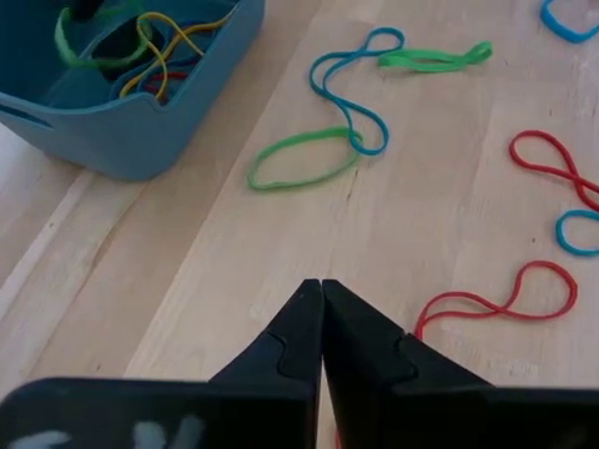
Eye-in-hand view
Prompt: quick q: the surface at (x=129, y=361) farther from cam than the surface at (x=243, y=149)? Write 1 for yes and 0 for no.
Response: 0

Prompt: Camera-to-surface at (x=152, y=121) range?
Response: 20.5cm

Prompt: Who is nearer to the camera, the surface at (x=414, y=79) or the surface at (x=298, y=321)?
Response: the surface at (x=298, y=321)

Prompt: What depth would a depth sensor at the camera report for the surface at (x=156, y=64)?
Response: 28.0cm

